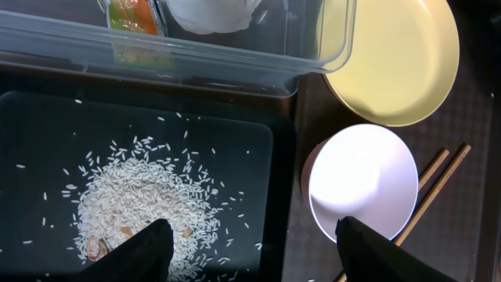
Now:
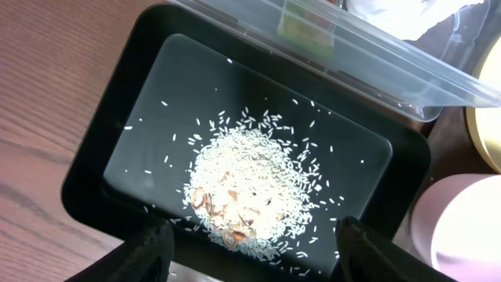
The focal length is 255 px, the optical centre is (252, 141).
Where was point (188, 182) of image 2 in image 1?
[77, 235]
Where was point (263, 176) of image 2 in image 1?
[152, 201]
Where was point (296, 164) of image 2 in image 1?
[184, 177]
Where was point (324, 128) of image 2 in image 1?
[199, 134]
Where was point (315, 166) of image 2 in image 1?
[204, 172]
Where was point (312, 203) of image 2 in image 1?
[214, 208]
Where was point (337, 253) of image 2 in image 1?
[258, 245]
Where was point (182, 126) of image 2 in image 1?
[49, 182]
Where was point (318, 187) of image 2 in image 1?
[215, 191]
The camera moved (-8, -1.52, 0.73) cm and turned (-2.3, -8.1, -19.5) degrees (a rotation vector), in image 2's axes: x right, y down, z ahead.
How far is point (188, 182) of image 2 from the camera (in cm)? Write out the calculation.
Same point in image 1: (77, 235)
Lens distortion: small
With the camera's turn undone = (77, 235) rotated by (2.3, 8.1, 19.5) degrees = (109, 164)
Disparity in x = 109 - 188 = -79 px
Pixels from centre = 109 - 252 = -143 px
Depth = (focal length * move right - pixels from centre * move ahead) / disparity = (255 * (-8) - (-143) * 0.73) / (-79) = (-2040 - (-104.39)) / (-79) = -1935.61 / (-79) = 24.5 cm
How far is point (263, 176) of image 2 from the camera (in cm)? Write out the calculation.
Same point in image 1: (152, 201)
Lens distortion: small
With the camera's turn undone = (152, 201) rotated by (2.3, 8.1, 19.5) degrees = (180, 159)
Disparity in x = 180 - 263 = -83 px
Pixels from centre = 180 - 252 = -72 px
Depth = (focal length * move right - pixels from centre * move ahead) / disparity = (255 * (-8) - (-72) * 0.73) / (-83) = (-2040 - (-52.56)) / (-83) = -1987.44 / (-83) = 23.9 cm
